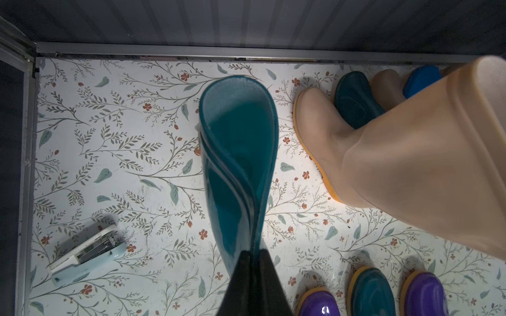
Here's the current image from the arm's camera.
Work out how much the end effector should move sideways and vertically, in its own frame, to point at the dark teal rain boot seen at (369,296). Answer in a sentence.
The alignment correction needed for the dark teal rain boot seen at (369,296) in gripper coordinates is 216 millimeters to the right and 275 millimeters down.
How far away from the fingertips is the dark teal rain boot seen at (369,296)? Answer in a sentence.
The gap between the jaw tips and the dark teal rain boot seen at (369,296) is about 370 millimeters.
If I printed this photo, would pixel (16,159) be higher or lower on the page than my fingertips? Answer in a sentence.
In the photo, pixel (16,159) appears higher than the fingertips.
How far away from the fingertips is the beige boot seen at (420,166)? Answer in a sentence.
The gap between the jaw tips and the beige boot seen at (420,166) is about 198 millimeters.
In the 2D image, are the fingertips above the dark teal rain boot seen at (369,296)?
Yes.
